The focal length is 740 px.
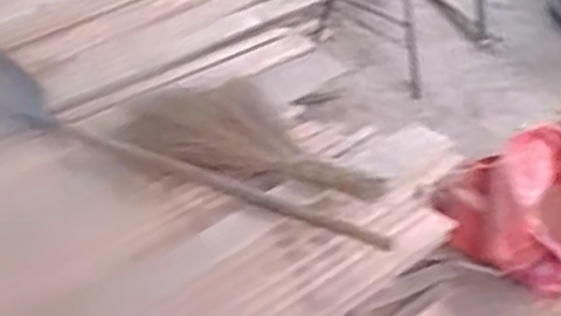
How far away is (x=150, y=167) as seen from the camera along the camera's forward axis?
1888 millimetres

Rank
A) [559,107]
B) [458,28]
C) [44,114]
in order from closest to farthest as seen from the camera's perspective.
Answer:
[44,114] → [559,107] → [458,28]

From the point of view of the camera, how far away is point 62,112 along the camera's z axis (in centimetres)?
208.5

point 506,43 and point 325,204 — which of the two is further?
point 506,43

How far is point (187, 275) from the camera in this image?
5.089 ft

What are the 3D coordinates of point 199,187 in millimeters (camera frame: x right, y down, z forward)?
(-197, 72, 1776)

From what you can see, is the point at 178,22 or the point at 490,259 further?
the point at 178,22

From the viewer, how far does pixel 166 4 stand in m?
2.622

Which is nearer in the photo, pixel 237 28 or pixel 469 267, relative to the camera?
pixel 469 267

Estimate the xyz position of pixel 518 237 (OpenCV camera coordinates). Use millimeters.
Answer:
(544, 182, 1742)

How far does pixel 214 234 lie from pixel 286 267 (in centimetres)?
17.2

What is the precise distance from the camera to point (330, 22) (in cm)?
265.9

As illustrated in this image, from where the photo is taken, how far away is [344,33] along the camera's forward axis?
8.859ft

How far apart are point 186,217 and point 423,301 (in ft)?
1.961

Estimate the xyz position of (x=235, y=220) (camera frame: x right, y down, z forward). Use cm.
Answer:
(-9.9, 13.7, 161.2)

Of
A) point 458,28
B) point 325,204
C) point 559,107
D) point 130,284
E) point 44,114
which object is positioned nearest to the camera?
point 130,284

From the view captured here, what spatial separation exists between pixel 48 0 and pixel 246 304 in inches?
61.10

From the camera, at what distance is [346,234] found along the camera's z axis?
167.2 cm

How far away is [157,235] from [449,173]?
0.732m

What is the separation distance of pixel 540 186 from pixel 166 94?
1.113m

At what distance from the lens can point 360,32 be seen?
8.912 ft

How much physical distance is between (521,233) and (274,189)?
1.893 ft

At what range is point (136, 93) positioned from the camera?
89.03 inches
